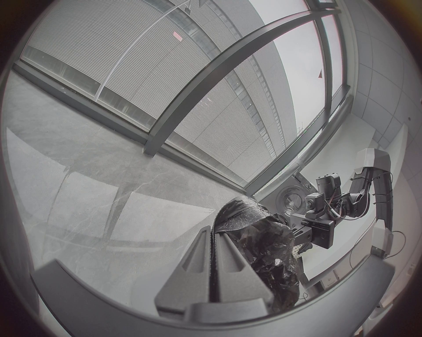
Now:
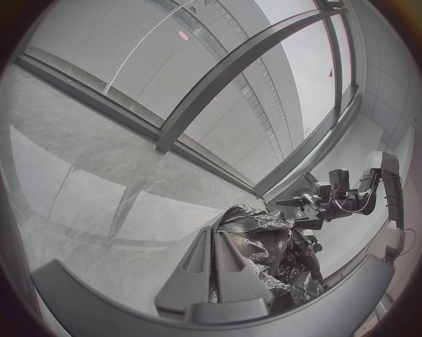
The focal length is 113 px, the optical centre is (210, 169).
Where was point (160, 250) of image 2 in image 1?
[144, 244]
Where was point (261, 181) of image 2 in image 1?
[251, 180]
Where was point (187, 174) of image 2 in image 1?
[174, 176]
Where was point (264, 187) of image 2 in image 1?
[254, 187]
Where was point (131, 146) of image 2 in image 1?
[121, 150]
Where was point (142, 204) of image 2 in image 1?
[129, 204]
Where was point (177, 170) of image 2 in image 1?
[163, 172]
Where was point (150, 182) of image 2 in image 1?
[136, 184]
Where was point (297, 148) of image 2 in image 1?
[287, 148]
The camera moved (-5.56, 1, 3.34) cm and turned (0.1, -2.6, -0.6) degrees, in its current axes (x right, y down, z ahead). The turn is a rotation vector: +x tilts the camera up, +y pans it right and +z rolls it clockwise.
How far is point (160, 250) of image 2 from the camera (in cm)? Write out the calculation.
Same point in image 1: (144, 244)
Lens distortion: too large to triangulate
Depth by eye: about 23.8 cm
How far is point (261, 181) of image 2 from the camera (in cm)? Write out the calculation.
Same point in image 1: (251, 180)
Lens distortion: small
Corrected for the turn = (251, 180) rotated by (-0.1, 2.6, 0.6) degrees = (257, 181)
Parallax in x = 257 - 261 = -4 px, too small to triangulate
Depth by eye: about 152.3 cm
